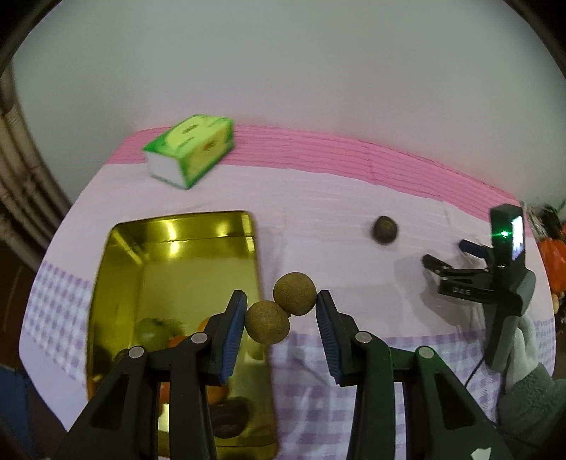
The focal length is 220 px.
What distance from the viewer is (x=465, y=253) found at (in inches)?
10.45

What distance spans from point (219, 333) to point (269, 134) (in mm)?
410

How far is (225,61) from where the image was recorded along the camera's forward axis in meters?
0.30

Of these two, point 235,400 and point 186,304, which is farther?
point 186,304

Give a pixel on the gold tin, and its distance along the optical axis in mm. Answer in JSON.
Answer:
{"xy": [247, 226], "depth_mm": 235}

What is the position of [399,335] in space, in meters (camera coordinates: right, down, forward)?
(0.129, 0.104, 0.199)

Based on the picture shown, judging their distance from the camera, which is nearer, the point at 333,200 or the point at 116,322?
the point at 116,322

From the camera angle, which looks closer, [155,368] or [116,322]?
[155,368]

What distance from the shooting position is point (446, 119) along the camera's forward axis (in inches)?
12.52

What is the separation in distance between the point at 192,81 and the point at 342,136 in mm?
343

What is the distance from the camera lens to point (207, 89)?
0.36 metres

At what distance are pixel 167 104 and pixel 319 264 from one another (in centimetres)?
47.8

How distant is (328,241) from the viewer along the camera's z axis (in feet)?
0.87

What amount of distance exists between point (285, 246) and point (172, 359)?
198 millimetres

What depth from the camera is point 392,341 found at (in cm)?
19.5

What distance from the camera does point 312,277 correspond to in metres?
0.24

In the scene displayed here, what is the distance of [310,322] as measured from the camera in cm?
20.7

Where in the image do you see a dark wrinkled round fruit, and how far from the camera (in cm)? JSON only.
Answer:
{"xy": [385, 230], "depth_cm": 25.8}

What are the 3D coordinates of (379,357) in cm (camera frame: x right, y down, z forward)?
(3.4, 4.0, 6.2)

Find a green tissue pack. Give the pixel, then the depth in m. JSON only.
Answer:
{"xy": [191, 153], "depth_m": 0.273}
